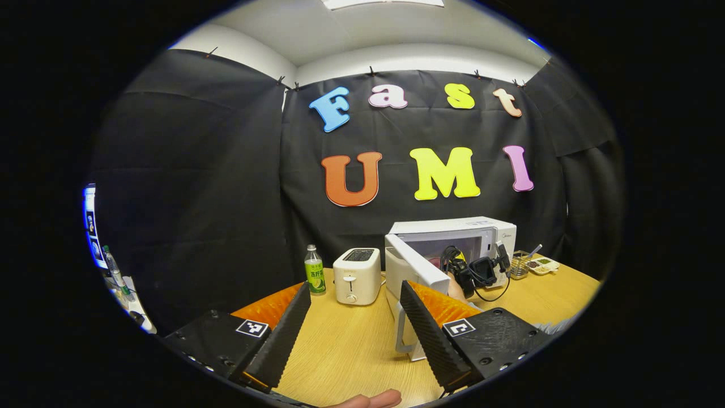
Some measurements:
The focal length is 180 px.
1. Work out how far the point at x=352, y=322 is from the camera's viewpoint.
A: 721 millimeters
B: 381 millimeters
B
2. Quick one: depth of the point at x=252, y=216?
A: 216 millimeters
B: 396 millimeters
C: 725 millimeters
C
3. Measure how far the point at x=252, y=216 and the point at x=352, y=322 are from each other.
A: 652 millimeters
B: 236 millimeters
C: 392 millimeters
A
